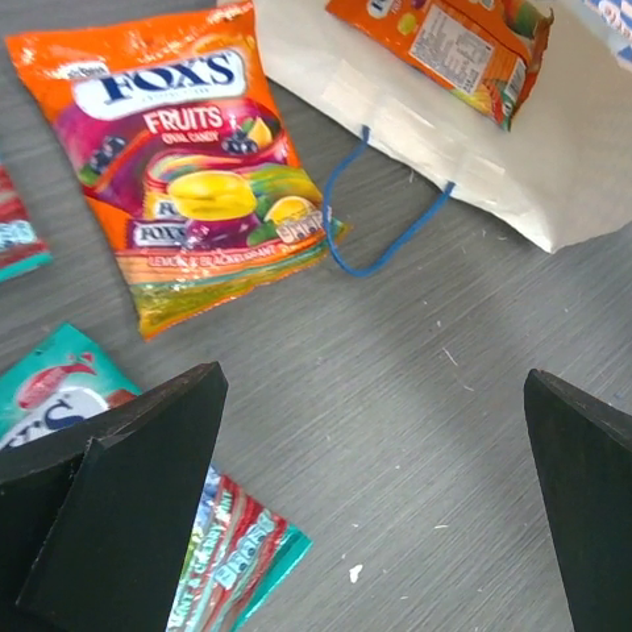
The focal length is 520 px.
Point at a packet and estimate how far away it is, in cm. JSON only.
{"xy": [158, 105], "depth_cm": 28.4}
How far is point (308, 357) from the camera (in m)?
0.323
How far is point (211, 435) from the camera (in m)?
0.139
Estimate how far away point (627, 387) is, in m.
0.439
